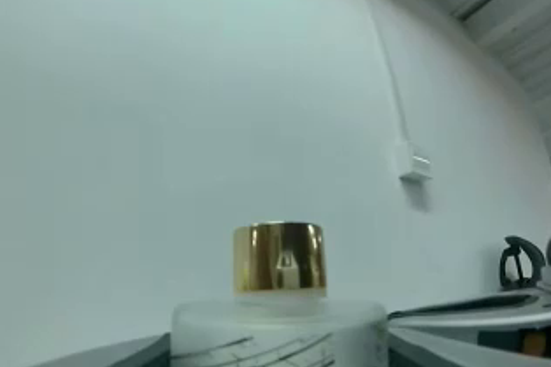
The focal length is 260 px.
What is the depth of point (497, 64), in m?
1.10
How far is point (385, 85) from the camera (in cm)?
61.1
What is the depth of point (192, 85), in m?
0.41
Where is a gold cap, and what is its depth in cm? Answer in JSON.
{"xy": [281, 255], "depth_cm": 7.7}
